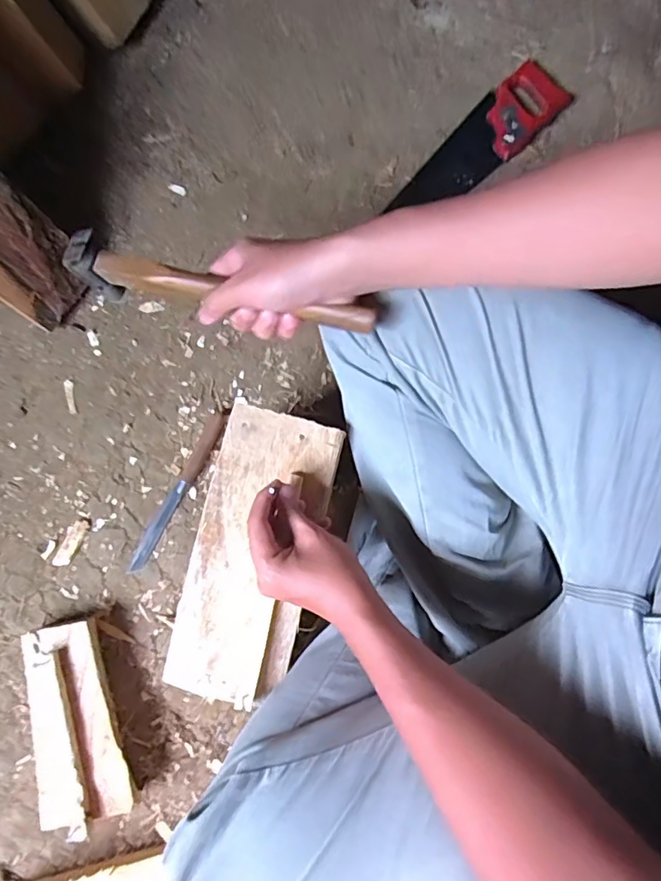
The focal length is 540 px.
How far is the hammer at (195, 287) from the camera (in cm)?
45.3
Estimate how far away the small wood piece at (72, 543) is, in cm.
65.3
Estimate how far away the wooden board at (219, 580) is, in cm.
51.9
